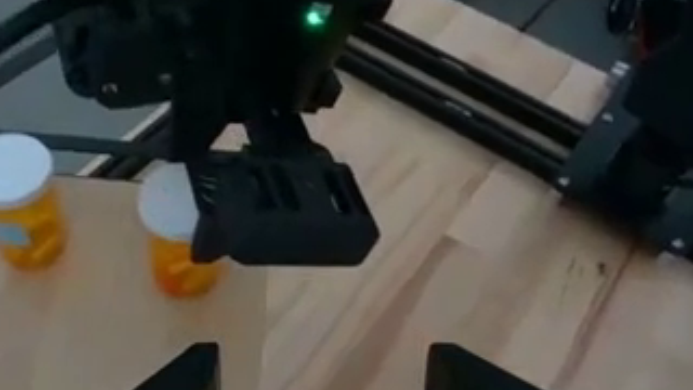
estimated depth of pixel column 44, row 70 = 1881 mm
depth reading for pixel column 652, row 310 = 608 mm
closer to viewer pixel column 63, row 254 vs pixel column 512, row 276 = pixel column 63, row 254
pixel column 150, row 326 compared to pixel column 598, row 274, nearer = pixel column 150, row 326
distance camera to pixel column 466, row 111 = 716 mm
direct distance pixel column 512, row 276–pixel column 63, row 254 = 377 mm
